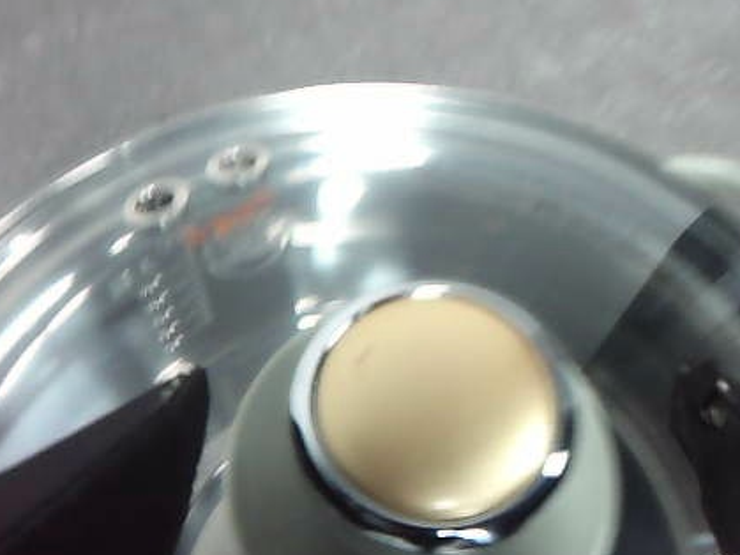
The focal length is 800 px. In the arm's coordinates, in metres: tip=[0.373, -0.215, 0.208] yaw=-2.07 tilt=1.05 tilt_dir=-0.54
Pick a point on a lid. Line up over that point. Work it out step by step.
Lid: pixel (202, 243)
Going straight down, the gripper lands at: (443, 390)
Offset right in the image: about -0.061 m
Offset up in the image: about 0.070 m
Image right, in the arm's axes = (cos(yaw), sin(yaw)) = (cos(-2.07), sin(-2.07)) = (-0.479, -0.878)
Image up, in the arm's axes = (-sin(yaw), cos(yaw)) = (0.878, -0.479)
Move = offset right * image right + offset up * image up = -0.061 * (-0.479, -0.878) + 0.070 * (0.878, -0.479) = (0.091, 0.020) m
Target = tip + move = (0.373, -0.215) + (0.091, 0.020) = (0.464, -0.195) m
Distance to move = sqrt(0.091^2 + 0.020^2) = 0.093 m
Lined up before moving (within 0.02 m)? 0.093 >= 0.02, so no
